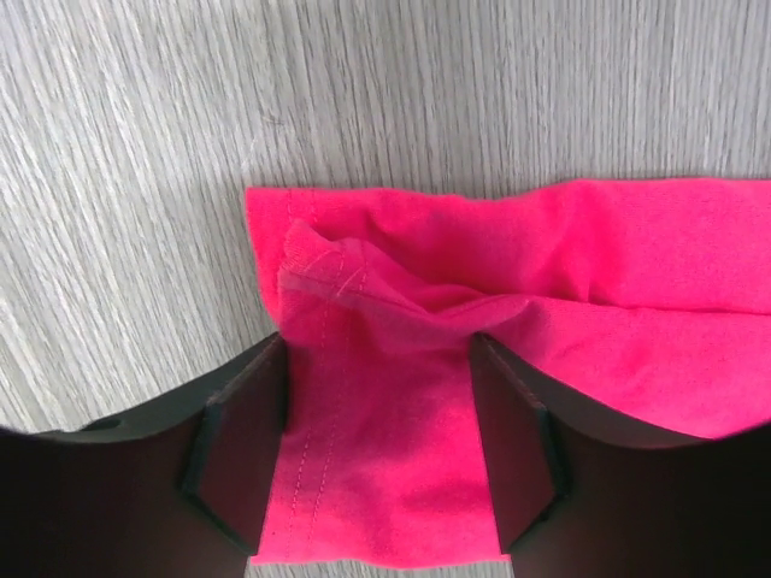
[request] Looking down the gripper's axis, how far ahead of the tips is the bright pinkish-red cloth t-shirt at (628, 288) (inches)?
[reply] 0.6
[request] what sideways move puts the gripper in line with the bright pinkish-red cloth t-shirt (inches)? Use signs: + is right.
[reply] 3.2
